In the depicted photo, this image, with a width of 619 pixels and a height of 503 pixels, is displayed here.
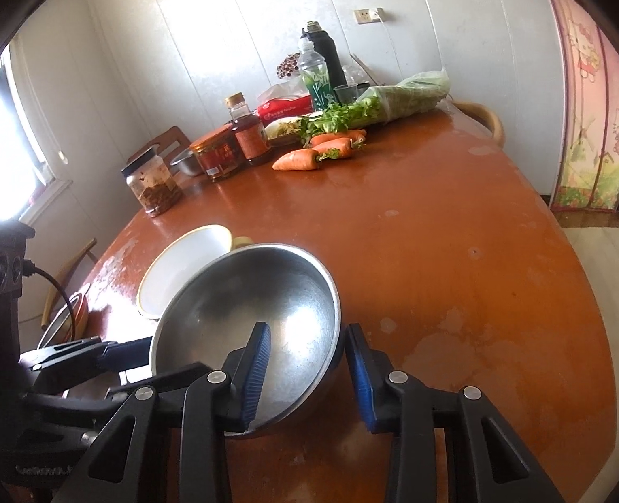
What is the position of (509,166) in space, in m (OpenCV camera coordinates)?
(0.278, -0.123, 0.250)

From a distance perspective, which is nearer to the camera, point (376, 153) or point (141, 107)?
point (376, 153)

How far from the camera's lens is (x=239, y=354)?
92mm

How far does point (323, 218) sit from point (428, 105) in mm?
431

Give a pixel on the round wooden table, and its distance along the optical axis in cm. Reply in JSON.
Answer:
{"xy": [455, 251], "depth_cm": 18.7}

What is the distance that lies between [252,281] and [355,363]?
0.10 metres

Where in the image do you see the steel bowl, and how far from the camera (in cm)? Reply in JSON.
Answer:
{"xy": [269, 303], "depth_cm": 16.2}

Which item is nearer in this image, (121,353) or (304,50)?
(121,353)

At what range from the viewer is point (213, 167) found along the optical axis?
0.46 meters

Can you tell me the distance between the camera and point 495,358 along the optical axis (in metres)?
0.12

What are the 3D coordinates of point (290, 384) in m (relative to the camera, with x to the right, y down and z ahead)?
(-0.011, 0.076, 0.129)

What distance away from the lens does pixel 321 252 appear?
23.5 centimetres

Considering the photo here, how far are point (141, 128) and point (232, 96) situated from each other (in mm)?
1310

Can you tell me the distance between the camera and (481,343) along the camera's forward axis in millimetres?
127

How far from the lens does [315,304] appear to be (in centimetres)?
14.2

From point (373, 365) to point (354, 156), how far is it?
346 mm

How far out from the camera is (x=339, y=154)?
34.4 centimetres

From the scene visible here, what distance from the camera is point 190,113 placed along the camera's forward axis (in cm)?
112.4

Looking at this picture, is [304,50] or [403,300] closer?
[403,300]
